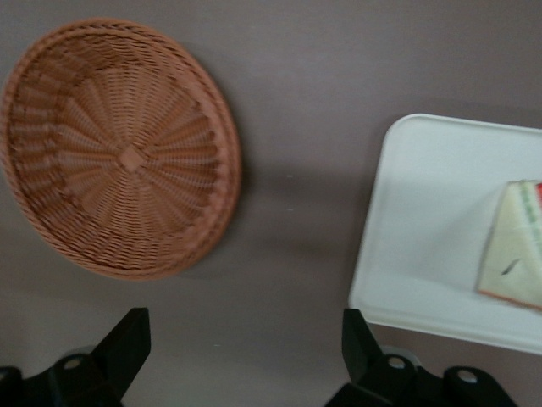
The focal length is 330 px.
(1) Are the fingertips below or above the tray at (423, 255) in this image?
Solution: below
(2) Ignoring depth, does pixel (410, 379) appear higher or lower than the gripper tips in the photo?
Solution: lower
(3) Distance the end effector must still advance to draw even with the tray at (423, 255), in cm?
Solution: 23.5 cm
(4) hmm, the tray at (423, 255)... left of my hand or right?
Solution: right
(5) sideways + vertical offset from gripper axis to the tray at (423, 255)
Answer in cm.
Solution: right by 19.9 cm / down by 4.6 cm
